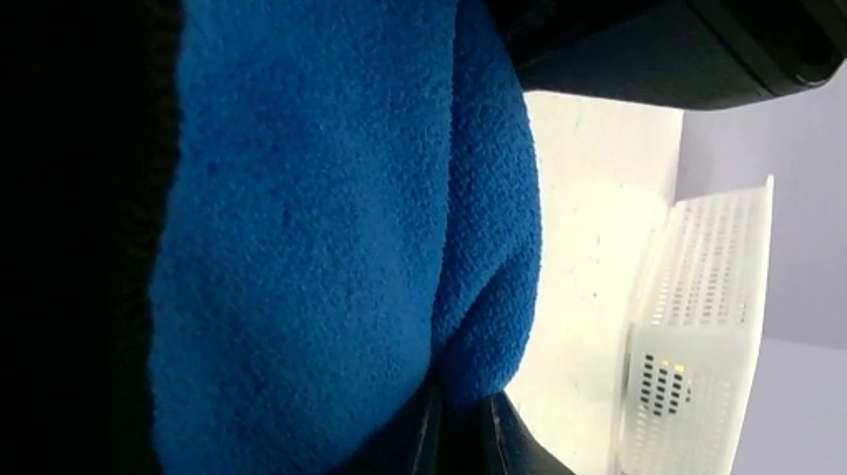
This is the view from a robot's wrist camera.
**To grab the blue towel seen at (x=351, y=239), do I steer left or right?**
left

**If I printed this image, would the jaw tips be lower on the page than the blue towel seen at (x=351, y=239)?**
yes

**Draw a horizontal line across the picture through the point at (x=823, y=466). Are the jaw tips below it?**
no

